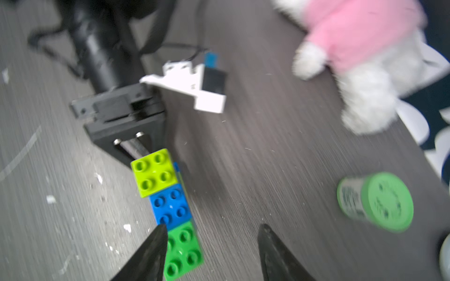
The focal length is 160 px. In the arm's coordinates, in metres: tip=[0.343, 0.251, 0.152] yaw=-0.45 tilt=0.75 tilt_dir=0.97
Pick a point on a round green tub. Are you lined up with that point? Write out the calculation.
Round green tub: at (380, 201)
Going straight down, the gripper lands at: (205, 206)
Offset right in the picture: about 0.229 m
Offset up in the picture: about 0.009 m
Picture right, in the arm's axes = (cos(yaw), sin(yaw)) = (cos(-0.45), sin(-0.45)) = (0.900, -0.435)
Picture up, in the arm's axes = (-sin(yaw), cos(yaw)) = (0.435, 0.900)
Move = offset right * picture right + offset up * picture up = 0.229 * (0.900, -0.435) + 0.009 * (0.435, 0.900) = (0.210, -0.092) m
Target = tip + move = (0.343, 0.251) + (0.210, -0.092) = (0.553, 0.159) m
Distance to move = sqrt(0.210^2 + (-0.092)^2) = 0.229 m
Lined up (within 0.02 m)? 0.229 >= 0.02, so no
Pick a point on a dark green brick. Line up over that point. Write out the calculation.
Dark green brick: at (185, 245)
Going straight down, the gripper lands at: (205, 206)
Offset right in the picture: about -0.020 m
Offset up in the picture: about -0.019 m
Picture right, in the arm's axes = (cos(yaw), sin(yaw)) = (cos(-0.45), sin(-0.45)) = (0.900, -0.435)
Picture up, in the arm's axes = (-sin(yaw), cos(yaw)) = (0.435, 0.900)
Move = offset right * picture right + offset up * picture up = -0.020 * (0.900, -0.435) + (-0.019) * (0.435, 0.900) = (-0.026, -0.008) m
Target = tip + move = (0.343, 0.251) + (-0.026, -0.008) = (0.317, 0.243) m
Distance to move = sqrt((-0.026)^2 + (-0.008)^2) = 0.027 m
Lined up already (within 0.02 m)? 0.027 >= 0.02, so no
